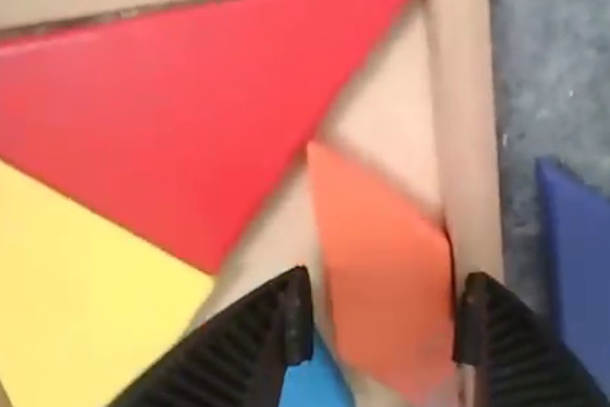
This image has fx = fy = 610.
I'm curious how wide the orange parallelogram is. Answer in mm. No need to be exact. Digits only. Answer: 28
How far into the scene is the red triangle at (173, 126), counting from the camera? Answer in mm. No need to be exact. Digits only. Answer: 119
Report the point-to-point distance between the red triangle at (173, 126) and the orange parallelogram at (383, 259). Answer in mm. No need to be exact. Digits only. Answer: 52
